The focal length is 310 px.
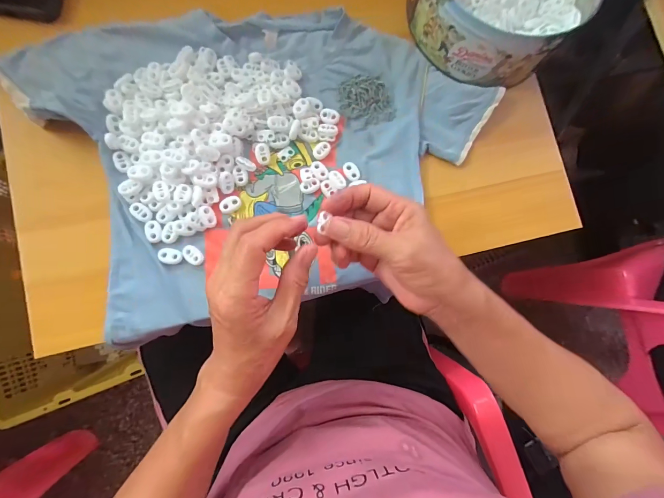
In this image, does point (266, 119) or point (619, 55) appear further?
point (619, 55)

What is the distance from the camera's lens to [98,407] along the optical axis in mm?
757

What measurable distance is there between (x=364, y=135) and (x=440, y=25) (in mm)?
136

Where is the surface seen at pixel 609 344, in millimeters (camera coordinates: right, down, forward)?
(776, 266, 859)

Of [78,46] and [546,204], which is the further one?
[546,204]

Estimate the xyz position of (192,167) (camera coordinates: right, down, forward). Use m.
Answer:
(-0.137, -0.080, 0.302)

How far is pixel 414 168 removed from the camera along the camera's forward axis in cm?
34.5

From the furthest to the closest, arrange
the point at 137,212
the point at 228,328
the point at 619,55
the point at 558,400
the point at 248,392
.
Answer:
the point at 619,55 > the point at 137,212 > the point at 558,400 > the point at 248,392 > the point at 228,328

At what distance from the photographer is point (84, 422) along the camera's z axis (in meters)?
0.746

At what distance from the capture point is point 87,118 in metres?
0.297

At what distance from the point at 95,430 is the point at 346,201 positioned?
917 millimetres

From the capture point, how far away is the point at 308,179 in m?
0.331

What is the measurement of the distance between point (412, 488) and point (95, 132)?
1.339 feet

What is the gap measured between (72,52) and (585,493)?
61.9cm

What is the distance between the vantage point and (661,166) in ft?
2.120

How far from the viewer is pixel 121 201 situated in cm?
30.5

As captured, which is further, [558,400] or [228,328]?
[558,400]

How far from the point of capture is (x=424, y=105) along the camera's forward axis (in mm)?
359

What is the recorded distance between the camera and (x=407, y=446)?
0.294 m

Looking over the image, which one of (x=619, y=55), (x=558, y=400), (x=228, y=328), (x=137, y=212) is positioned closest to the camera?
(x=228, y=328)

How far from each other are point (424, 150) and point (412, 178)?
3.7 centimetres

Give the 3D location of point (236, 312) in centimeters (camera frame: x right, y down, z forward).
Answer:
(-6.5, 4.3, 20.8)

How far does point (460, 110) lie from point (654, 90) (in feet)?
1.916
